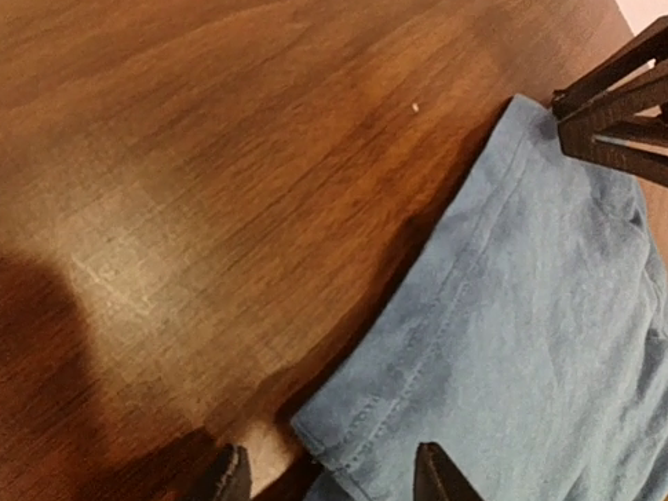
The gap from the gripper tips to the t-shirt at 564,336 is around 12.4 cm.
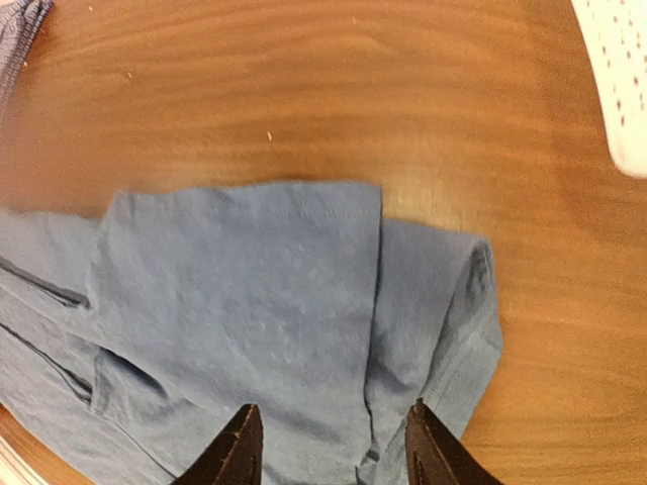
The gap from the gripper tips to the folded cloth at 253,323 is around 9.6 cm.
